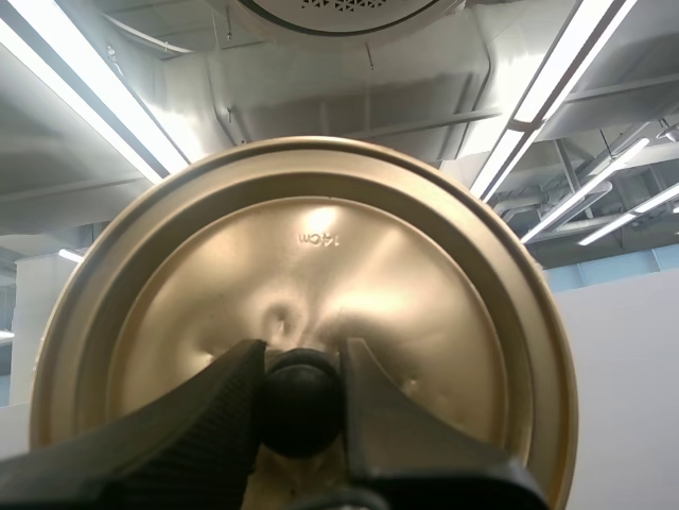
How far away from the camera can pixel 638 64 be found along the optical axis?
2.115 metres

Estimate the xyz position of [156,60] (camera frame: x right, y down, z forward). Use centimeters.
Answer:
(-96.3, -98.0, 206.6)

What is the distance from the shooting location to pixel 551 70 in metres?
1.810

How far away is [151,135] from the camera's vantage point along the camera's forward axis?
181.6 centimetres

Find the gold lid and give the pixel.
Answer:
(308, 308)

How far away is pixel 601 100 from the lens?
2.361m

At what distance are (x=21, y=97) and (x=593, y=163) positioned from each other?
4.528 metres

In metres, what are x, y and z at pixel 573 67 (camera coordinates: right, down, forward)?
(0.984, -0.811, 1.776)

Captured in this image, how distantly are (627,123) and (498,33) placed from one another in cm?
137.6

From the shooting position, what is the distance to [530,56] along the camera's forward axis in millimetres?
1960

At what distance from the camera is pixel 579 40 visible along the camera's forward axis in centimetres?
162.4

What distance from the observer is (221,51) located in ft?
6.646

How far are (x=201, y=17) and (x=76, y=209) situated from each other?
4.919 feet

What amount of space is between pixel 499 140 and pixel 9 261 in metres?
4.412

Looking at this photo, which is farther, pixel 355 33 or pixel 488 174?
pixel 488 174

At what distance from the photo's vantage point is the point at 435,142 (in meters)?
2.591

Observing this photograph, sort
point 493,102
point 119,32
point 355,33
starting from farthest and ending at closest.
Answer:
point 493,102 > point 119,32 > point 355,33

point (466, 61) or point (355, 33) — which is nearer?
point (355, 33)
